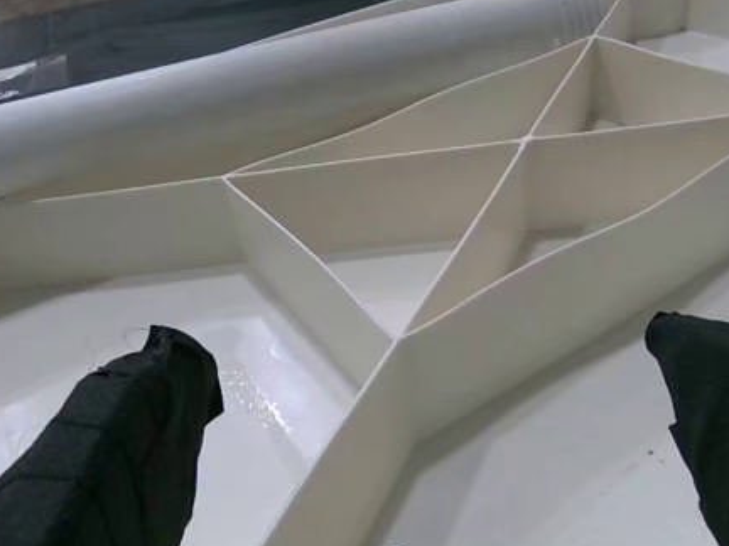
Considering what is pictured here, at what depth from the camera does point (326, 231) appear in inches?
8.95

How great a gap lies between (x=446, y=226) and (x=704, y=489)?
145mm

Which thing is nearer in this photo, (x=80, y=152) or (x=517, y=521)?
(x=517, y=521)

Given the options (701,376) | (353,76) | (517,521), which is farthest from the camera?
(353,76)

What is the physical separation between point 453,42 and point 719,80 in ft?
0.34

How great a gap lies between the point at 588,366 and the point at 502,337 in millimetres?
29

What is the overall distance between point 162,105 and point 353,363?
12.1 cm

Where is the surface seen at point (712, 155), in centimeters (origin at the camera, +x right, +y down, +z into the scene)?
(10.8, -3.7, 20.8)

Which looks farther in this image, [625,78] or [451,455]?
[625,78]

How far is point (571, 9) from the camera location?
296 millimetres

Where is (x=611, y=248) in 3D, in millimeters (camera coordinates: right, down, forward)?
(63, -7, 173)

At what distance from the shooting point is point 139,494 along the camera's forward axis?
0.250ft

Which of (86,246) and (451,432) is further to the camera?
(86,246)

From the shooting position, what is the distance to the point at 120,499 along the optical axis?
7.2 cm

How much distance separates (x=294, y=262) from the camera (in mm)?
194

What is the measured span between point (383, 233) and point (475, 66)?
0.11 m

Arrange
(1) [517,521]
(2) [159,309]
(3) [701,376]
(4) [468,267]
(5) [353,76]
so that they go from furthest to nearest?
(5) [353,76], (2) [159,309], (4) [468,267], (1) [517,521], (3) [701,376]

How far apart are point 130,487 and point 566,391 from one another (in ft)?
0.41

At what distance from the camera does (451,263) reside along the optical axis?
0.17 m

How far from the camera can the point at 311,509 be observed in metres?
0.13

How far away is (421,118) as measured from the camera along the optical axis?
250 mm

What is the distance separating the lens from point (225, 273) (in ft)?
0.76

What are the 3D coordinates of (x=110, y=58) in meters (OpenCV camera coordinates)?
(-0.165, -0.141, 0.452)
